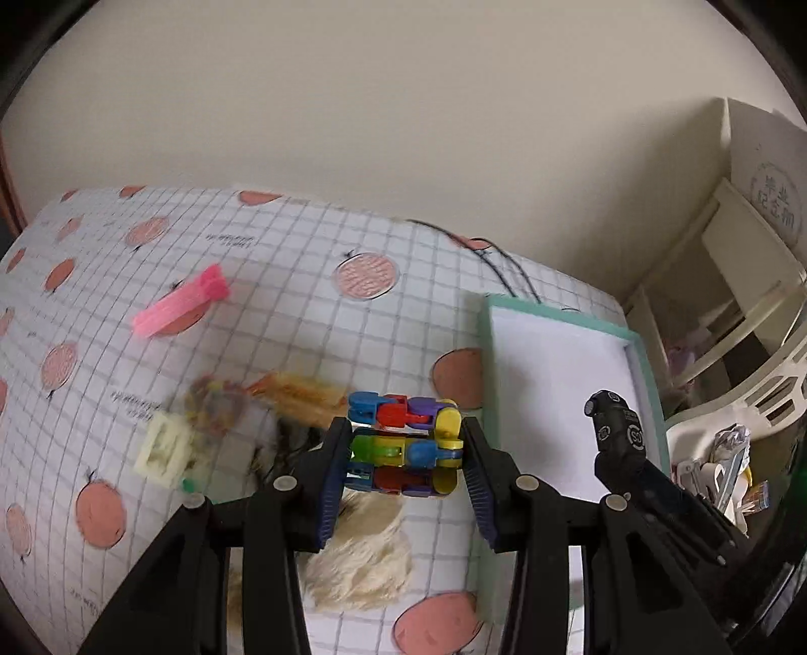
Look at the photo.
Q1. Counting pixel columns from the left edge, does the multicoloured link toy at (388,462) sit in a higher-numbered column than the pink clip at (208,287)?
A) no
B) yes
A1. B) yes

Q2. If you cropped rows off the top of the photo one at a time, which of the multicoloured link toy at (388,462) or the pink clip at (208,287) would disappear first?
A) the pink clip
B) the multicoloured link toy
A2. A) the pink clip

Q3. A mislabeled point sits on the pink clip at (208,287) although it was supposed to mark the multicoloured link toy at (388,462). Is the mistake an offset to the right or left?
A) right
B) left
A3. B) left

